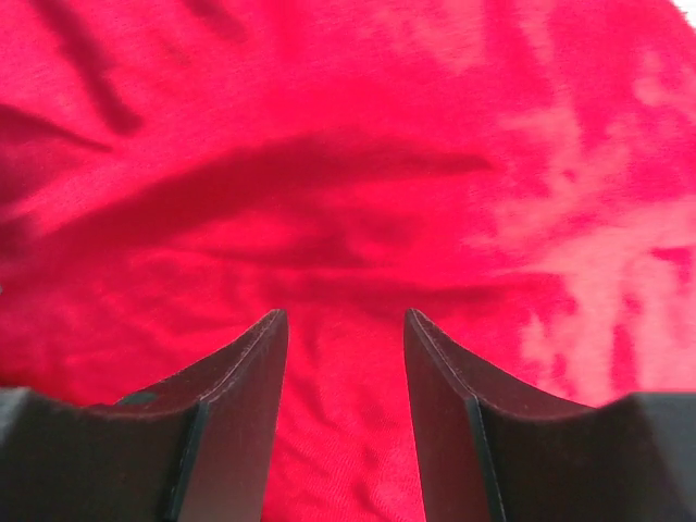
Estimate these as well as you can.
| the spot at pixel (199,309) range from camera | 19.6 centimetres |
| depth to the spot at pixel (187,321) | 19.9 centimetres |
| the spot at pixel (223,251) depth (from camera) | 18.5 centimetres |
